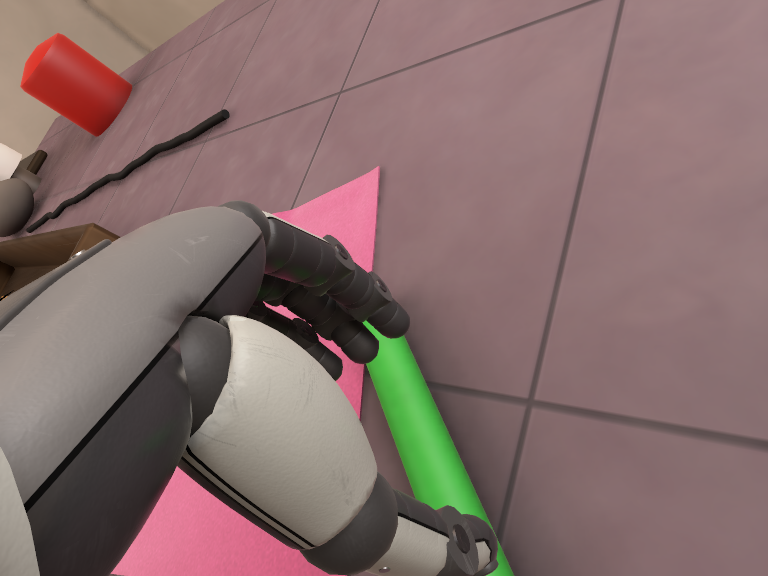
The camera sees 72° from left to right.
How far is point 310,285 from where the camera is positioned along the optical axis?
0.483 ft

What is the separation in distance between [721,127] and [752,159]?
0.068ft

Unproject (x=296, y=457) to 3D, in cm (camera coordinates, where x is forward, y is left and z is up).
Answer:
(7.7, 1.3, -2.5)

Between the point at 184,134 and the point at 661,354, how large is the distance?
0.565m

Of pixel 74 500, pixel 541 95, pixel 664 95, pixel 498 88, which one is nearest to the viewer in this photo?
pixel 74 500

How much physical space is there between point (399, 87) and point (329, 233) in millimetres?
118

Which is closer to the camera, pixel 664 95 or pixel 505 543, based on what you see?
pixel 505 543

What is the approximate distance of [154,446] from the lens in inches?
2.44

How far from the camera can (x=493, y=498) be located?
7.80 inches

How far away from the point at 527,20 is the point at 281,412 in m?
0.311

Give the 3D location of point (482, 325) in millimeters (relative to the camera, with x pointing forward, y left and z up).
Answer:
(236, -44, -17)

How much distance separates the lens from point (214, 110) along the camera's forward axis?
0.603 metres

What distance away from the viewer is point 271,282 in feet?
0.491

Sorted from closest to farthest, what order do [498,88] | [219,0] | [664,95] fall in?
[664,95], [498,88], [219,0]

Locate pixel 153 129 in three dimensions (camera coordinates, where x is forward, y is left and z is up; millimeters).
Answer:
(733, 320, 220)

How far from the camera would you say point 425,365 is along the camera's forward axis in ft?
0.809

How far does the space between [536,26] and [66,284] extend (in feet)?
1.007

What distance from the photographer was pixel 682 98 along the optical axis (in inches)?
8.76

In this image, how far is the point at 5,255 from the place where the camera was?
0.752 meters

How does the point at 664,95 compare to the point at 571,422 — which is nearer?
the point at 571,422

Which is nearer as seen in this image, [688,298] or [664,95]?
[688,298]

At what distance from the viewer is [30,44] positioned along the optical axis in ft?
7.525

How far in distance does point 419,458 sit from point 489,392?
0.136 ft
